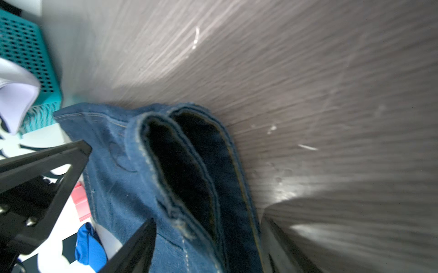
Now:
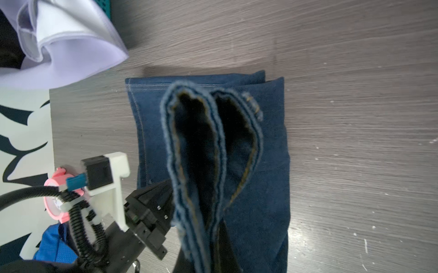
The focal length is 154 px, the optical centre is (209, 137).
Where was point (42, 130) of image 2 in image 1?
hidden
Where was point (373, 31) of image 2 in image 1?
out of view
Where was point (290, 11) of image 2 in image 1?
out of view
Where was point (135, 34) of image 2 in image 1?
[58, 64]
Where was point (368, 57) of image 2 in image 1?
out of view
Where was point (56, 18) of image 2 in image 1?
out of view
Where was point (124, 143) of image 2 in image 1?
hidden
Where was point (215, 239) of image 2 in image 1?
on the gripper
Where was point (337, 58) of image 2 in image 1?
out of view
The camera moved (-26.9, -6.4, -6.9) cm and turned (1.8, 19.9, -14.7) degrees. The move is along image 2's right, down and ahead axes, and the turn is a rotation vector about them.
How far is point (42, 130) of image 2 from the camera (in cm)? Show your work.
Match in image 1: hidden, so can't triangulate
Estimated depth ≈ 48.5 cm
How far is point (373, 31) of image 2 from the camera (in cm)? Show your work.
Match in image 1: out of view, so can't triangulate
Estimated depth ≈ 17.7 cm
